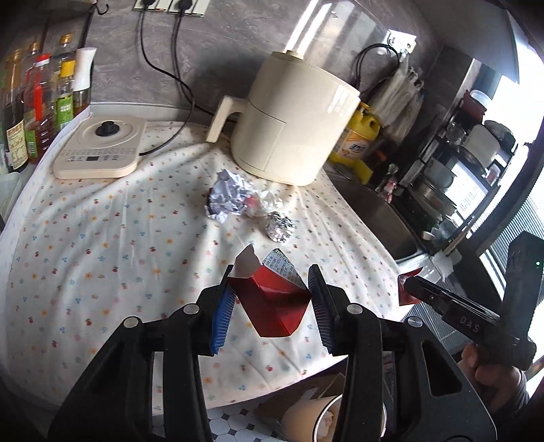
Question: How distant is the point at (124, 292) from the point at (169, 149)? In m, please. Digits only.
Answer: 0.303

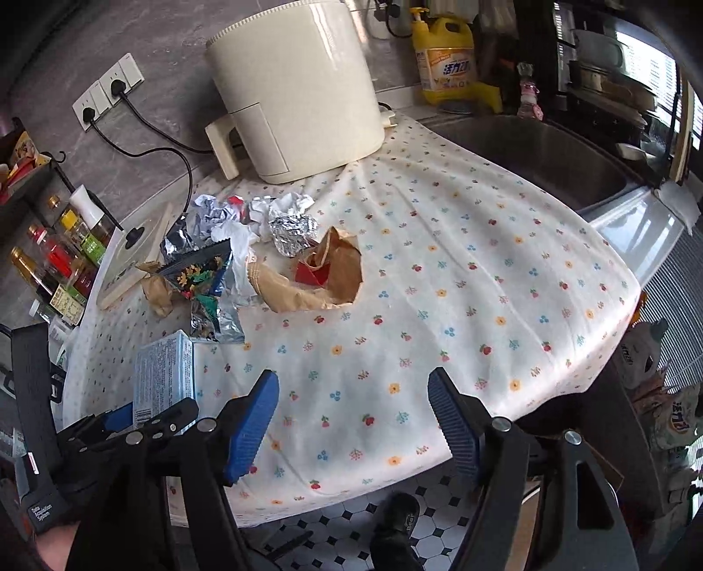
Question: How distant is the point at (189, 337) from the point at (542, 302)? In m, please. Digits only.
Answer: 0.303

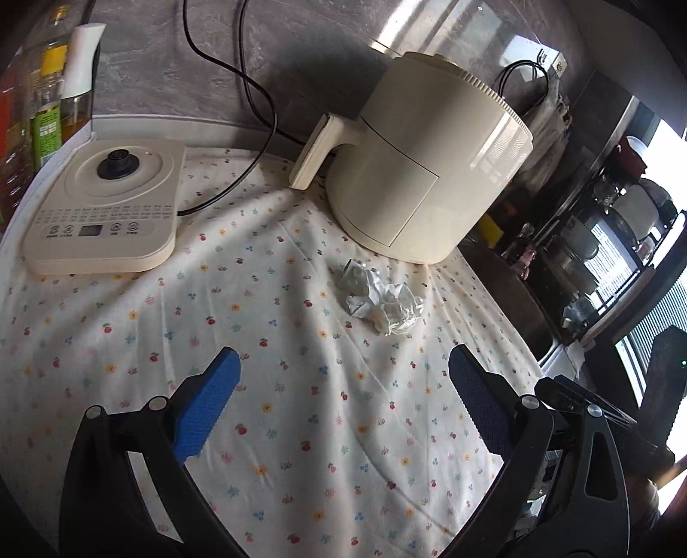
Question: How distant is the point at (359, 105) from the point at (147, 177)? In m, please. Digits only.
Answer: 0.356

